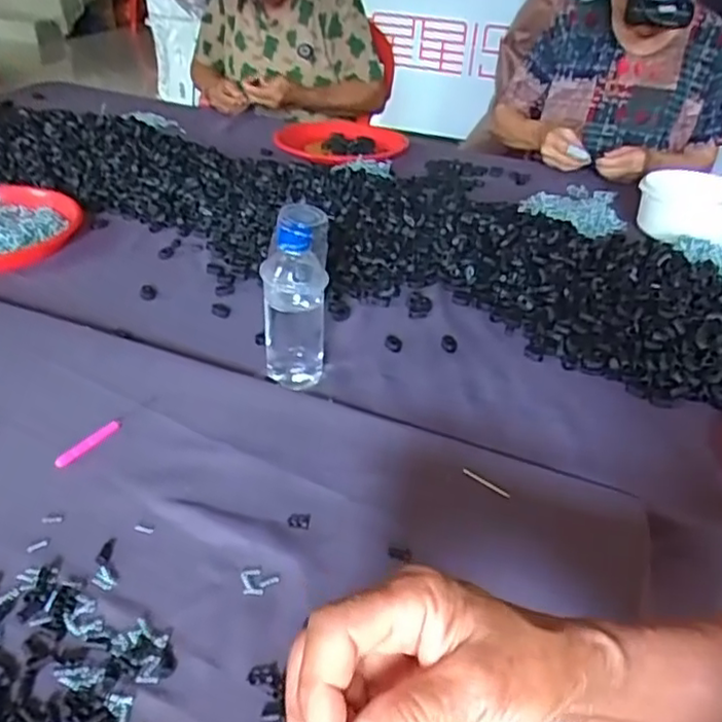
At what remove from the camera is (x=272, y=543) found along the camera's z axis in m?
0.505

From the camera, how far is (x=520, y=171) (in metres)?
1.335

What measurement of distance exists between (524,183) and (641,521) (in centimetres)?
86.2

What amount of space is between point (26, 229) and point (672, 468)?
2.757ft

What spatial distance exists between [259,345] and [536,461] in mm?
327

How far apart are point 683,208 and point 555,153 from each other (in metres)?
0.303

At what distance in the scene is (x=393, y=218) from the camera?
38.59 inches

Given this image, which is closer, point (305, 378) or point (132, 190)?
point (305, 378)

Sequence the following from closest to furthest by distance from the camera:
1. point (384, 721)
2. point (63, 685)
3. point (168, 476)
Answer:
point (384, 721) → point (63, 685) → point (168, 476)

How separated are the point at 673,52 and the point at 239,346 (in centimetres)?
108.6

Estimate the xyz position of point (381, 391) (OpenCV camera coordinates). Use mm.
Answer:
(21, 32, 701)

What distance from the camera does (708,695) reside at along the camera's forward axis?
0.314 meters

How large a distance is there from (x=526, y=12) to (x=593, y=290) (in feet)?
7.033

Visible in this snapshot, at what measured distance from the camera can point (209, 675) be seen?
1.375 ft

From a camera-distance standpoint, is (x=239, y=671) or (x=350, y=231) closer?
(x=239, y=671)

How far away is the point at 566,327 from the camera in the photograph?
2.621 feet

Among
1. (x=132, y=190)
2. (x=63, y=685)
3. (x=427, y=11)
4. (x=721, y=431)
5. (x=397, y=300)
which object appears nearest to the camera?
(x=63, y=685)

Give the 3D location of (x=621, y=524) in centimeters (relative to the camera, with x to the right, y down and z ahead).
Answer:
(21.8, 13.6, 56.1)

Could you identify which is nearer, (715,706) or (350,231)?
(715,706)

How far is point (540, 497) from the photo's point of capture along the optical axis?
574 millimetres

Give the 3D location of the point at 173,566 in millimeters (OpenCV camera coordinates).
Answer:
(-136, 148, 485)

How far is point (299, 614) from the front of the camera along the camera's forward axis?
18.15 inches

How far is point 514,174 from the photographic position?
1333 mm
